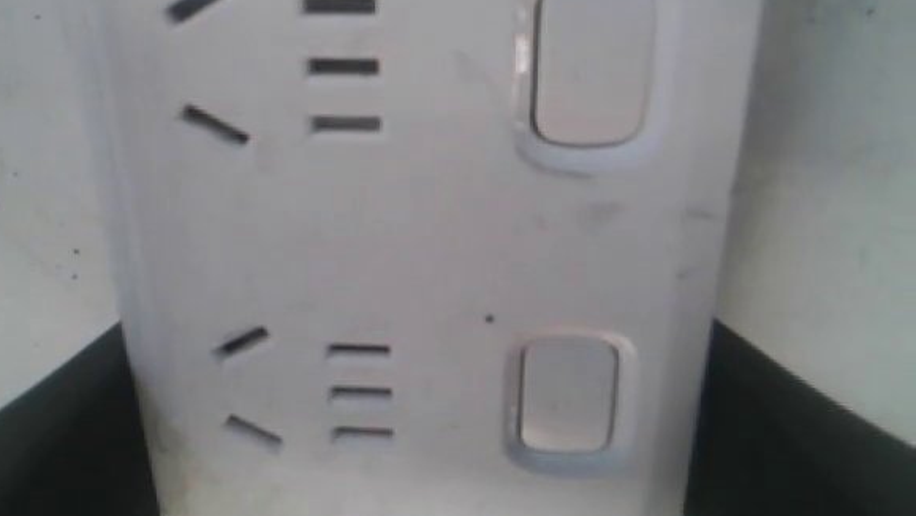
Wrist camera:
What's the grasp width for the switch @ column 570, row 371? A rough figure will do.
0.01 m

